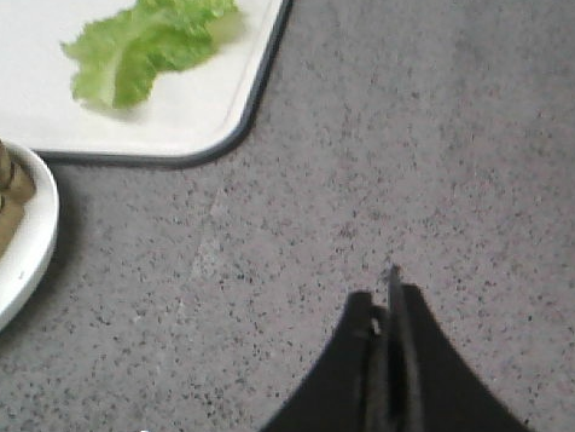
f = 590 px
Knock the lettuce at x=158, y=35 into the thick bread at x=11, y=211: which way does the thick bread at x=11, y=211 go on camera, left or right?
Left.
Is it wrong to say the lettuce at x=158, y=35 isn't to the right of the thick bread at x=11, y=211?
Yes.
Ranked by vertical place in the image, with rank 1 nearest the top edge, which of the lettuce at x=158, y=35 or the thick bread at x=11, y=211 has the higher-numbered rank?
The thick bread.
